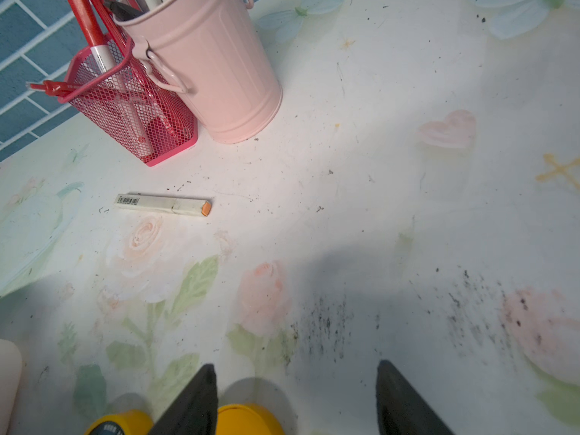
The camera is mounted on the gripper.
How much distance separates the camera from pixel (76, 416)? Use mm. 201 mm
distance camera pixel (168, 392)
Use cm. 18.2 cm
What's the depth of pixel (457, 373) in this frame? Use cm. 13.1 cm
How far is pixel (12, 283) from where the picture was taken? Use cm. 31.3 cm
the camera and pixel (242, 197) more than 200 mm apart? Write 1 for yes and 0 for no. 1
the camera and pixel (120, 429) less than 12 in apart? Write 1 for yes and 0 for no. 1
